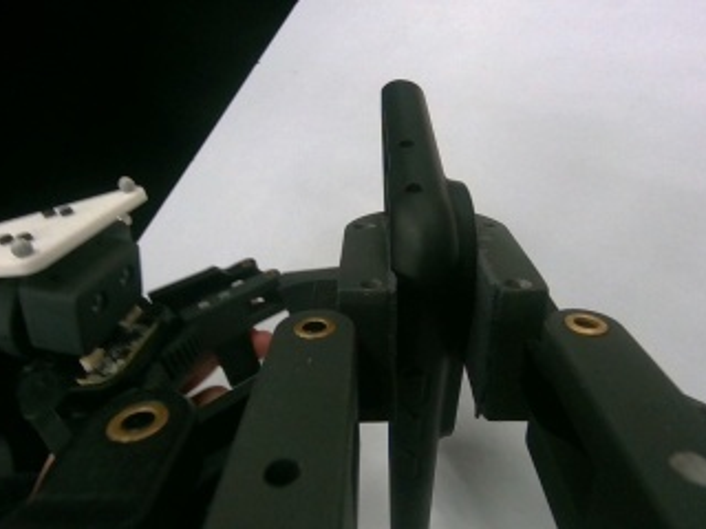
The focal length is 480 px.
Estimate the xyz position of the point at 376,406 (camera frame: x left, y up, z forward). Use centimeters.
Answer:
(-0.4, -2.4, 8.2)

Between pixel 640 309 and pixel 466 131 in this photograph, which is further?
pixel 466 131

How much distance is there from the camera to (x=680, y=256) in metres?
0.198

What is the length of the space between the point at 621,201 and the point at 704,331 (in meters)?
0.073

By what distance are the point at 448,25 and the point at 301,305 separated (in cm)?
25.9

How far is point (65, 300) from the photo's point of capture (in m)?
0.174

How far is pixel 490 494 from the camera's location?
0.206 metres

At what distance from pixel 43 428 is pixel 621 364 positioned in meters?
0.186

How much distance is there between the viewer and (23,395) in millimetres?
181

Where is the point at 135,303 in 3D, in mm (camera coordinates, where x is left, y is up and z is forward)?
(95, -17, 217)

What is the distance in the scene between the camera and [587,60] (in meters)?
0.271

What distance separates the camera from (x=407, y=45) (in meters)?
0.381

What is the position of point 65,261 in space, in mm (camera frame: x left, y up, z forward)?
(107, 1, 186)

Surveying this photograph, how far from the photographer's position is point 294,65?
1.566 feet

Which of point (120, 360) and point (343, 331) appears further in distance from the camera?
point (120, 360)

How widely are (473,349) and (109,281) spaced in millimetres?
160

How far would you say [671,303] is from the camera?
0.193m

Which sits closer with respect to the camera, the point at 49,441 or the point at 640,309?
the point at 49,441

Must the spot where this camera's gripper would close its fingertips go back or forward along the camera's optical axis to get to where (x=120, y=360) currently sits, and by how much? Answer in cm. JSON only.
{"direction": "forward", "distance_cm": 8.1}

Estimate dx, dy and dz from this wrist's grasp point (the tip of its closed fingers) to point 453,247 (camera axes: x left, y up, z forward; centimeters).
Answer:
(-0.1, 0.9, -2.8)

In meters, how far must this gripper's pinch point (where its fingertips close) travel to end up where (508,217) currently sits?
0.165

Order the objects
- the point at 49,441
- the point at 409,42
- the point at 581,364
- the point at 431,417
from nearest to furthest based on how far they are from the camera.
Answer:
the point at 581,364 < the point at 431,417 < the point at 49,441 < the point at 409,42

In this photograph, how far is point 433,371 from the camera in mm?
90

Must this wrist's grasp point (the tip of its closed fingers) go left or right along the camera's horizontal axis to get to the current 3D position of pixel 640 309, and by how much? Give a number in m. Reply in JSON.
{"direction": "right", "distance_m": 0.108}

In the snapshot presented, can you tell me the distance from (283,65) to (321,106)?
0.110m

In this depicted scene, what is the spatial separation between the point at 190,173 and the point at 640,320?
446mm

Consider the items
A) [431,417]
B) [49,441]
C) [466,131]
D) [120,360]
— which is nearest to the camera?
[431,417]
